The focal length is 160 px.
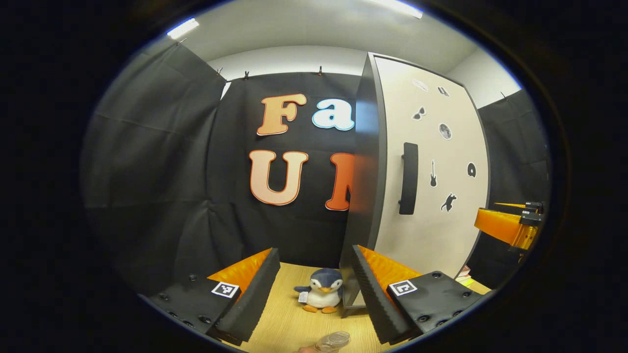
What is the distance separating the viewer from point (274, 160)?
2.676ft

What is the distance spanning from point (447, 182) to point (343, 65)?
1095 mm

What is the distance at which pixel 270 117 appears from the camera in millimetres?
848

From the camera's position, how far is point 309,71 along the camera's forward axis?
0.85 m

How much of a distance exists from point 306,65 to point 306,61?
2.83 inches

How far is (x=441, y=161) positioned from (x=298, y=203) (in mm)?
644

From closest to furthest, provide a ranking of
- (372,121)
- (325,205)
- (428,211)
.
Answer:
(428,211) < (372,121) < (325,205)

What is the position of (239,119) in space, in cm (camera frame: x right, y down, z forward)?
(-47.8, -43.9, 87.3)

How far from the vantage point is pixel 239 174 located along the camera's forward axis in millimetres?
852

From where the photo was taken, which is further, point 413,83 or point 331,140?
point 331,140

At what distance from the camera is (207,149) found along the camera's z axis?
801mm

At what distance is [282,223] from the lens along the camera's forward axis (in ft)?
2.50

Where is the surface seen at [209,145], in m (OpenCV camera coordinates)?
(-0.648, -0.239, 0.814)

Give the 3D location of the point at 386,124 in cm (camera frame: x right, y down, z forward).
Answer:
(15.3, -12.7, 28.2)

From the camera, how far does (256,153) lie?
0.82m

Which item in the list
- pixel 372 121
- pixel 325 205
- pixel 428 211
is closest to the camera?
pixel 428 211

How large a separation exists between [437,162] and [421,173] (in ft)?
0.19

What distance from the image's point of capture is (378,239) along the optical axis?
0.899 feet

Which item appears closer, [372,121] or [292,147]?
[372,121]

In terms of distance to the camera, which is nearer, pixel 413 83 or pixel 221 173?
pixel 413 83

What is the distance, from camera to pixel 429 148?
26.5 cm

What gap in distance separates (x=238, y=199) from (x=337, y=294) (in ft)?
2.48

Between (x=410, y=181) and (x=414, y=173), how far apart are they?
0.061ft
